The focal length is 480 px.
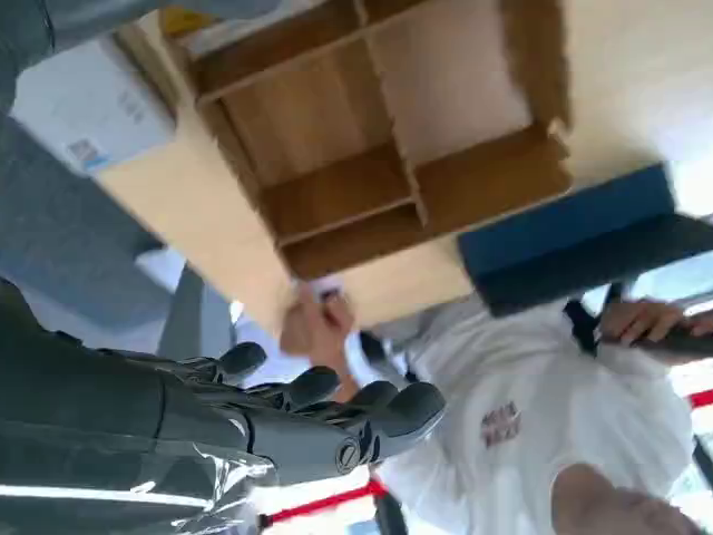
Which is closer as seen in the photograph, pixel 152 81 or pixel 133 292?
pixel 152 81

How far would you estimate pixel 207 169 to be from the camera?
40.9 centimetres

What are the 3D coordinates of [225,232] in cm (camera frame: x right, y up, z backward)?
(-13.5, 3.6, -48.4)

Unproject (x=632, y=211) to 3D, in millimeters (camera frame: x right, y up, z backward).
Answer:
(309, 63, -566)

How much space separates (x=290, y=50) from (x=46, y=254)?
1602mm

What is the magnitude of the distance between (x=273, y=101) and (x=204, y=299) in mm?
1277

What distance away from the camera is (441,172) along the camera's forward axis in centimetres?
34.4

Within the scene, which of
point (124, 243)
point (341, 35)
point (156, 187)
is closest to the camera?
point (341, 35)

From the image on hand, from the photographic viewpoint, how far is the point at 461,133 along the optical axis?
341mm

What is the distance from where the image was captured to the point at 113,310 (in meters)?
1.872

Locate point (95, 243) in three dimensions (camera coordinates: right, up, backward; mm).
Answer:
(-864, 79, -1522)

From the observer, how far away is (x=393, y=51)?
0.994 feet

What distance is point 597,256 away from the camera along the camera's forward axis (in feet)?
1.757

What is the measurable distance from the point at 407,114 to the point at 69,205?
1.368 m

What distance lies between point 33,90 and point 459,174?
0.280 metres

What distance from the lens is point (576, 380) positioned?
33.71 inches

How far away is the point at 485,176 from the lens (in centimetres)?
33.1

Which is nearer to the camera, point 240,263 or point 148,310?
point 240,263

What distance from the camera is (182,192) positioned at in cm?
42.2

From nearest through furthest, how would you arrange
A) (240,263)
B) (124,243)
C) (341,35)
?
(341,35) → (240,263) → (124,243)

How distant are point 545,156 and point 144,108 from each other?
0.881 ft

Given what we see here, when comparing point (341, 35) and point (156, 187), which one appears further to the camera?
point (156, 187)

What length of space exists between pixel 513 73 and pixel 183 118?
0.778ft
